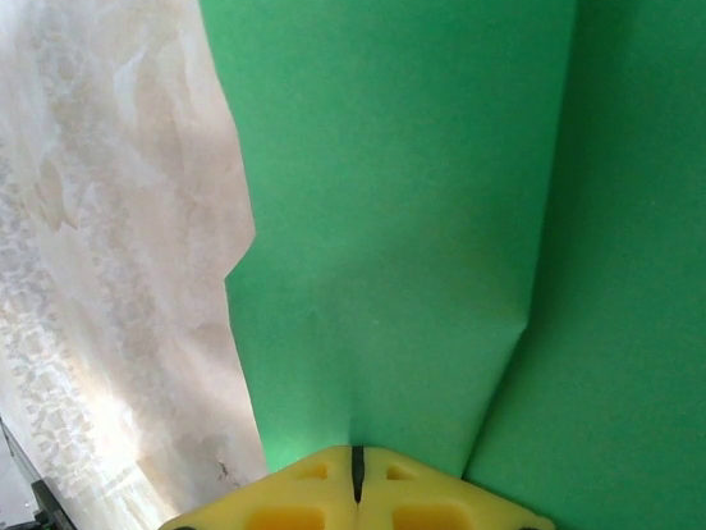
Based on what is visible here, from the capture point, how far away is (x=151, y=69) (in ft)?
0.369

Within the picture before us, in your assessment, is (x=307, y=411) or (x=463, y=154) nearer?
(x=463, y=154)

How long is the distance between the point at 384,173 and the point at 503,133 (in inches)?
0.76

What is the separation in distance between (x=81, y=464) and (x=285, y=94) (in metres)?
0.325

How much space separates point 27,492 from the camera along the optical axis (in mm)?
638

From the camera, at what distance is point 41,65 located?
0.163 m

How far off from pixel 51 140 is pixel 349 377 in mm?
150

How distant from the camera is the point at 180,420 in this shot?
16.1 centimetres

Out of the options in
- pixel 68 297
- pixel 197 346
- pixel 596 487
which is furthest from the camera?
pixel 68 297

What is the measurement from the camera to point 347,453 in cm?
8.4

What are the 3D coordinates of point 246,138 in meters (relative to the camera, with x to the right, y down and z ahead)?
(-0.020, -0.023, 0.094)

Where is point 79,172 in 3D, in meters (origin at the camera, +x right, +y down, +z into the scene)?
(-0.089, -0.030, 0.165)

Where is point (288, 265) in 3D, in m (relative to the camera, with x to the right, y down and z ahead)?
(-0.012, 0.000, 0.095)

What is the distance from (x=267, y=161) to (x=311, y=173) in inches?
0.46

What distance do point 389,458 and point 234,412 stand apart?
6.0 cm

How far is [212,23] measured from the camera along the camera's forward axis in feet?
0.299

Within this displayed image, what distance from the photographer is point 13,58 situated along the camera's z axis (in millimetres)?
182

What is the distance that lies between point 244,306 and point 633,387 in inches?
3.09

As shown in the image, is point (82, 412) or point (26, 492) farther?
point (26, 492)

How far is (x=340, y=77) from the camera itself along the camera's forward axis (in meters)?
0.074

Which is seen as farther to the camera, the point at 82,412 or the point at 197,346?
the point at 82,412

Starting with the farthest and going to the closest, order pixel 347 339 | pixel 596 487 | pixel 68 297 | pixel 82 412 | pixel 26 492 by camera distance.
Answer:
pixel 26 492 > pixel 82 412 > pixel 68 297 > pixel 347 339 > pixel 596 487

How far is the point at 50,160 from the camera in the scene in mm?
184
